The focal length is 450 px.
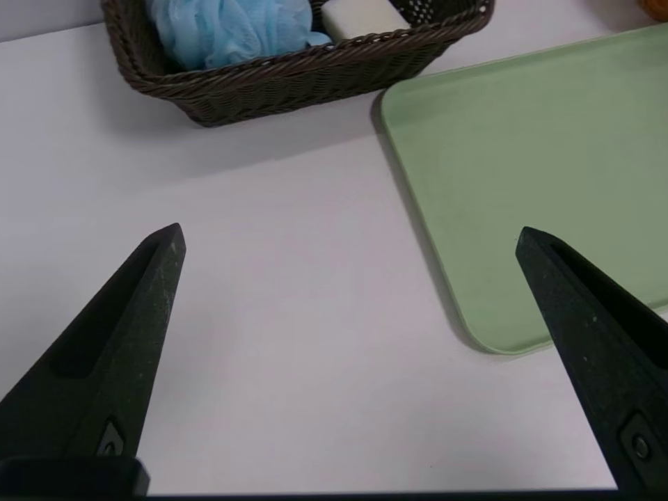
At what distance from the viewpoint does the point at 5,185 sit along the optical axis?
39.1cm

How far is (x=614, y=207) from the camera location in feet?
1.322

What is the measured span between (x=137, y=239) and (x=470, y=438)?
31.0cm

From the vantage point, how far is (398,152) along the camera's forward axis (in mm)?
405

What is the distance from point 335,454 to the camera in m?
0.323

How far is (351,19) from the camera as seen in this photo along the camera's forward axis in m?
0.406

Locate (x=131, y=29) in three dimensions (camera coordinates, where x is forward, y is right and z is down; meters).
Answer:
(0.338, -0.156, -0.170)

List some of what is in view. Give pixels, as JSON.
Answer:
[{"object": "small white rounded soap bar", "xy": [361, 17]}]

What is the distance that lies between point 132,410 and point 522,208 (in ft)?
1.252

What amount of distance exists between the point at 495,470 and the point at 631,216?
0.819 ft

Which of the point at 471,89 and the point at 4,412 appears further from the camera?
the point at 471,89

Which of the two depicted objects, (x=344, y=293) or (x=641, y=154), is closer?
(x=344, y=293)

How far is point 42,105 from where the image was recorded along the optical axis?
423mm

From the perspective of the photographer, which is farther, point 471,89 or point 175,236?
point 471,89

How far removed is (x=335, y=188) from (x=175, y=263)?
0.973ft

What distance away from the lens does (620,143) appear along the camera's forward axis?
42.8 cm

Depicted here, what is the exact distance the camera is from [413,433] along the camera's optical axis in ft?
1.085

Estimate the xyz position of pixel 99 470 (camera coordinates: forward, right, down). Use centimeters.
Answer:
(5.7, -3.1, 2.9)
